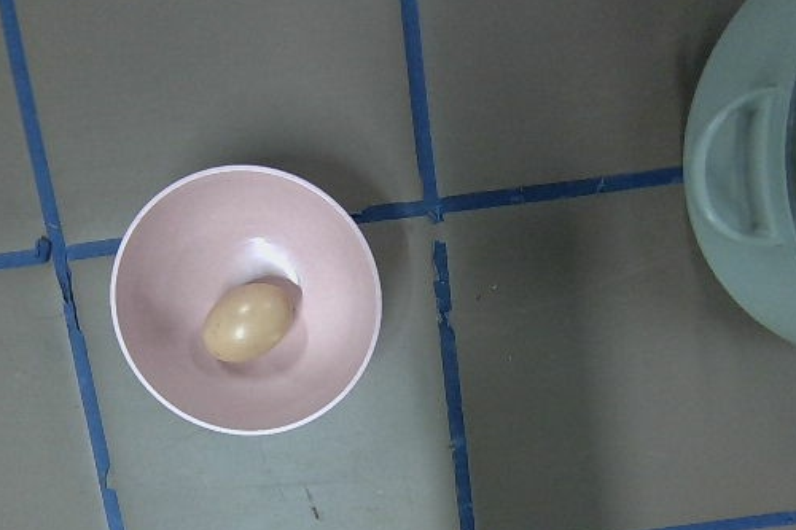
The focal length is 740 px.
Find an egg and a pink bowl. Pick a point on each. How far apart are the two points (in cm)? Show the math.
Egg: at (250, 319), depth ≈ 43.5 cm
Pink bowl: at (230, 226), depth ≈ 44.8 cm
Gap across the image ≈ 5.9 cm
Depth gap = 44.8 − 43.5 = 1.3 cm
Straight-line distance = √(gap across the image² + depth gap²) = √(5.9² + 1.3²) = 6.0 cm
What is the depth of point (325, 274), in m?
0.453
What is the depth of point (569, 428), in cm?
48.7
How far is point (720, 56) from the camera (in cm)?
38.4
